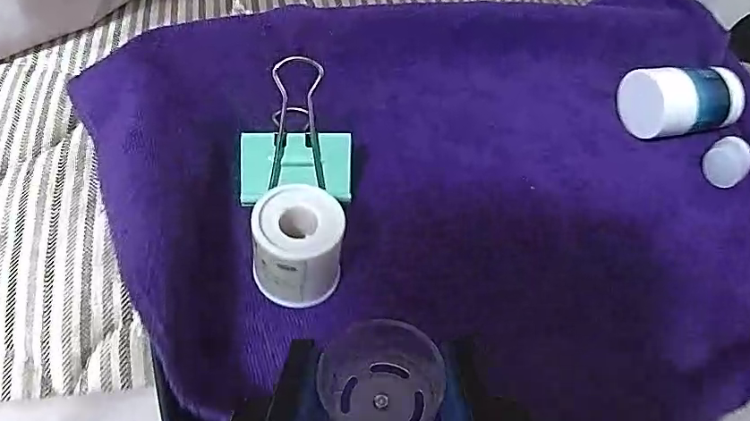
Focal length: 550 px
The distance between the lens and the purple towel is 7.9 inches.
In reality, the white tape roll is 1.0 inches wide.
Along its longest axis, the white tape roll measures 1.6 inches.
